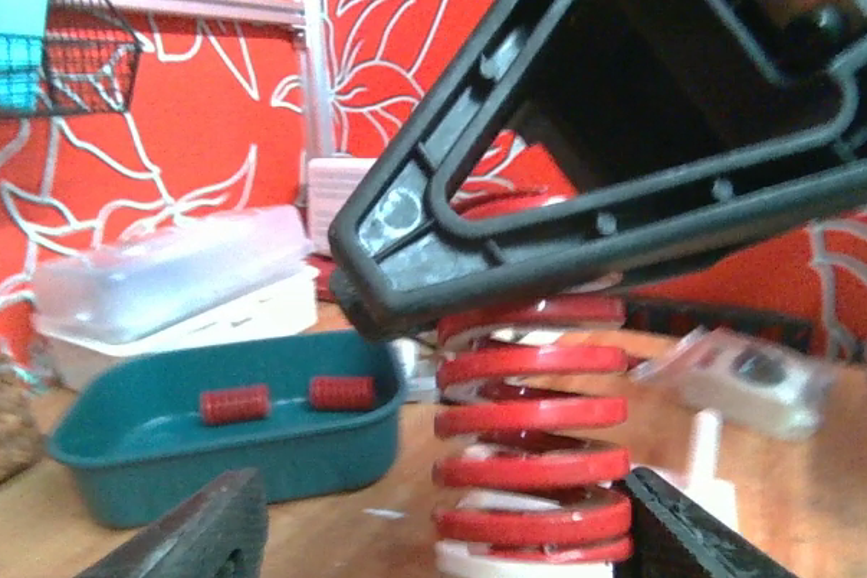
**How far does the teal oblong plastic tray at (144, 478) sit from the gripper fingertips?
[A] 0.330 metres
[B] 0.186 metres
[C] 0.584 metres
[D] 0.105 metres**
[A]

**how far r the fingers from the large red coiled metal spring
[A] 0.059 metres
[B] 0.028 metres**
[B]

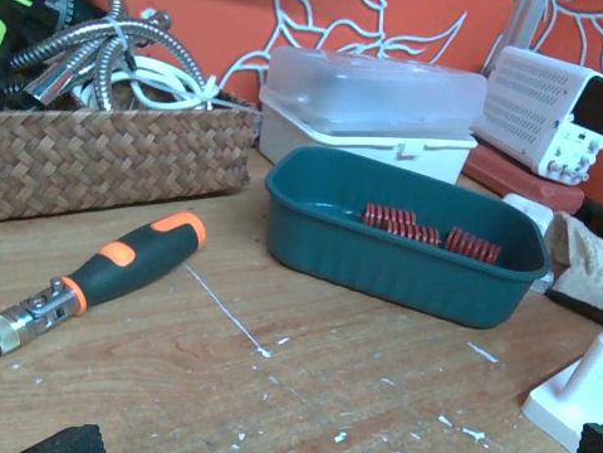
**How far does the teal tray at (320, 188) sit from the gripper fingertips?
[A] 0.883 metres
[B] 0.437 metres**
[B]

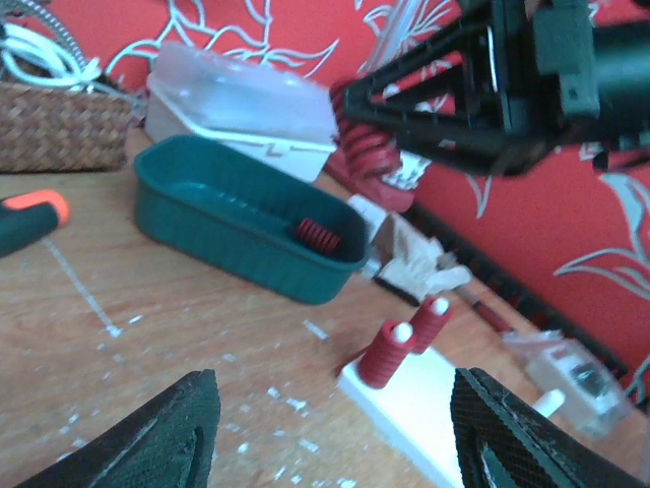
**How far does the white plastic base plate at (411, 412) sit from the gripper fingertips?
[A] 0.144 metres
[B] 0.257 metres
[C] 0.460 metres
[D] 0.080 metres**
[B]

